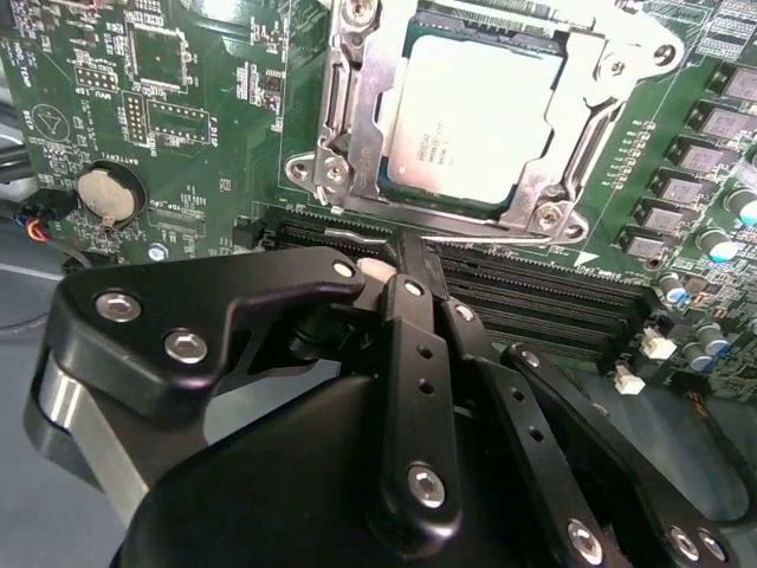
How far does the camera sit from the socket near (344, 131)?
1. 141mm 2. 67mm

1

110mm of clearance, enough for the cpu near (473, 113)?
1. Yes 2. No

1

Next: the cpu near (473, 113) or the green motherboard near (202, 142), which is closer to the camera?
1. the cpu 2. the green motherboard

1

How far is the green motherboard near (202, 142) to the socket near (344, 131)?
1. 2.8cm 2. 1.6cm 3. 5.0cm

3

